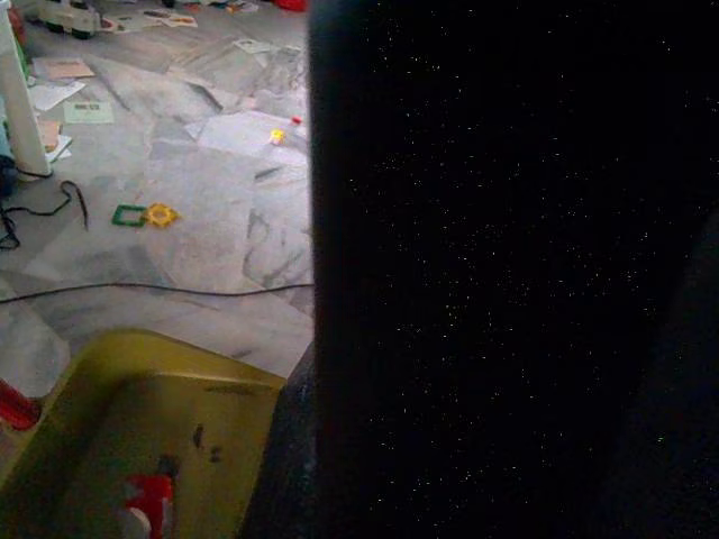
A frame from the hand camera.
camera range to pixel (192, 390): 0.561 m
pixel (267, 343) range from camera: 0.941 m
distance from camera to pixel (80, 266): 0.964 m
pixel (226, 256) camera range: 1.084 m
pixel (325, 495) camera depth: 0.063 m
